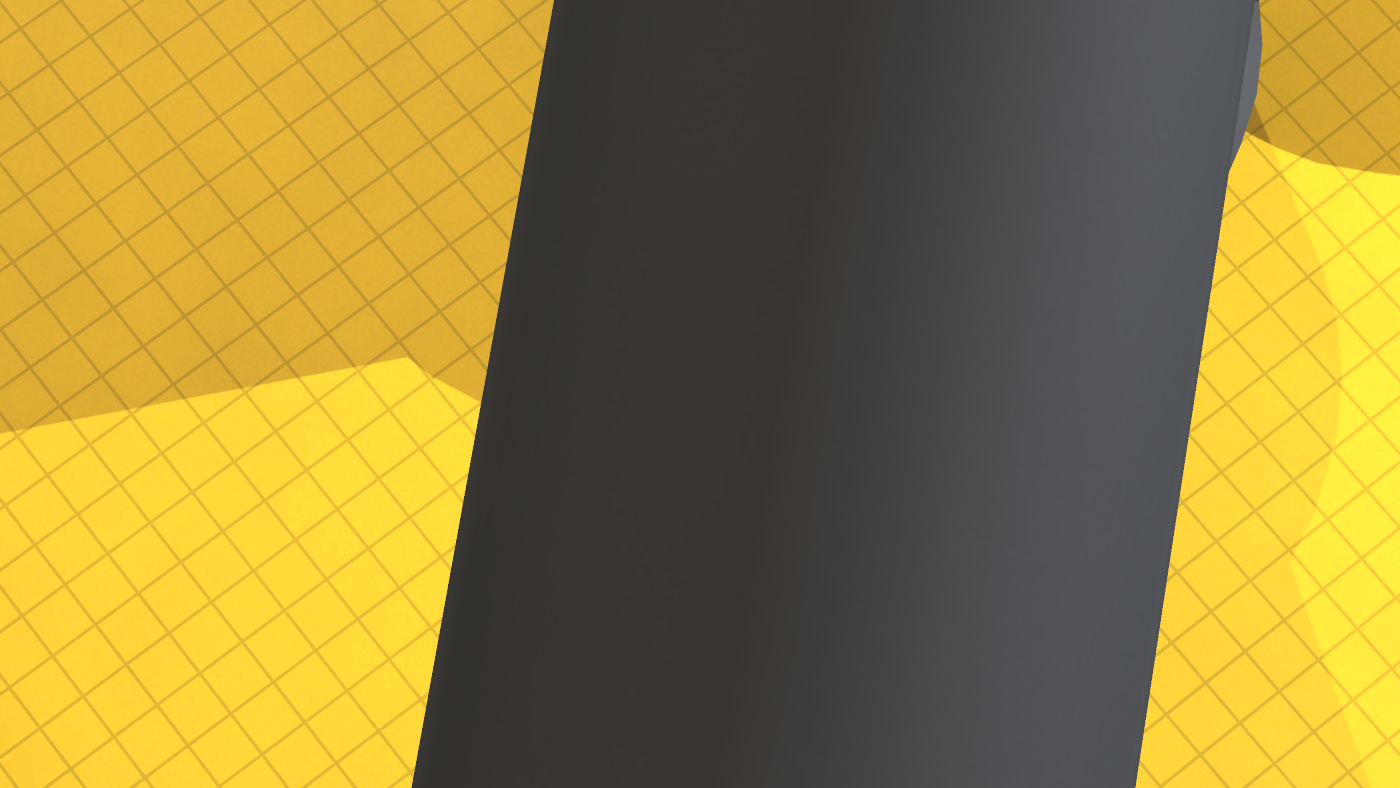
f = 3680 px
Tell me the distance from the camera to the spot at pixel x=926, y=722. (in m) Format: JSON

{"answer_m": 0.308}

Is the spot at pixel x=708, y=622 nearer than 0.15m to the camera or not? Format: JSON

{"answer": false}

Give the depth of the spot at pixel x=1152, y=615 relative to the camera. (in m) Format: JSON

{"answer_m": 0.332}

Is the camera closer to the spot at pixel x=1006, y=218 than to the spot at pixel x=218, y=423? Format: JSON

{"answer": true}

From the camera, how far is the spot at pixel x=711, y=281? (in m) Format: JSON

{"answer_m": 0.314}

Determine whether the spot at pixel x=1250, y=94 is located at a distance greater than 0.3m from the camera. Format: JSON

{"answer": true}

Please estimate how far the spot at pixel x=1152, y=615 lies from the spot at pixel x=1250, y=94. (in m) Format: JSON

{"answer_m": 0.328}

